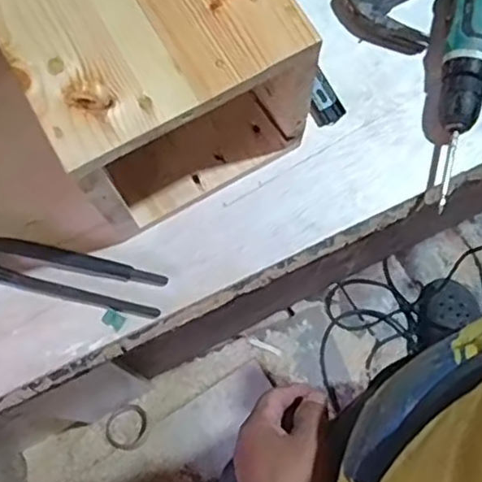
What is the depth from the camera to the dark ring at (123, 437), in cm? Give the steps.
Edges: (127, 403), (126, 451)
True span across the line of sight ≈ 9.5 cm
Span in pixels = √((127 − 126)² + (451 − 403)²) = 48 px
Focal length ≈ 630 px
Depth = focal length × true span ÷ span in pixels = 630 × 9.5 ÷ 48 = 124.7 cm
